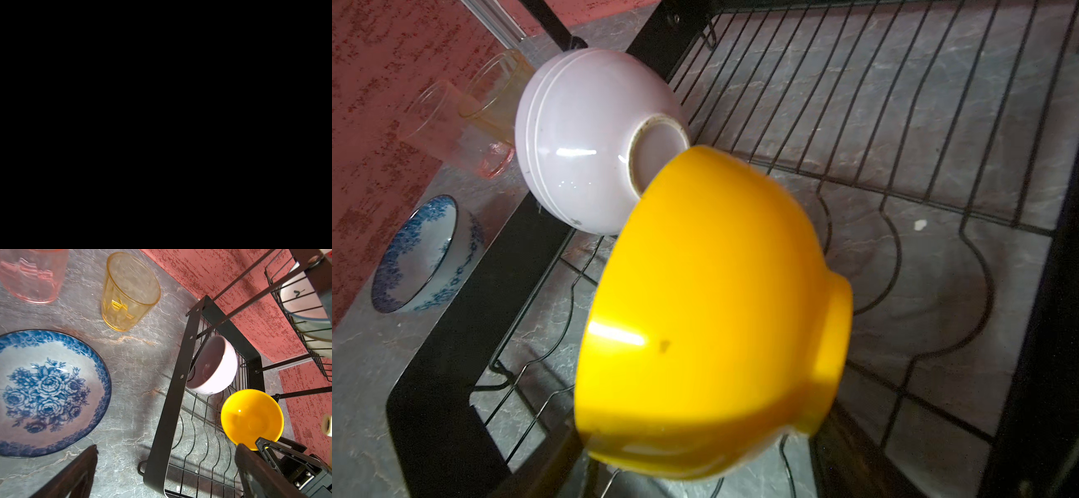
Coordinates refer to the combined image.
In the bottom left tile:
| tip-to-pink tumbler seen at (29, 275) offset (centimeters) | 15.1 left; 10.9 up; 12.6 forward |
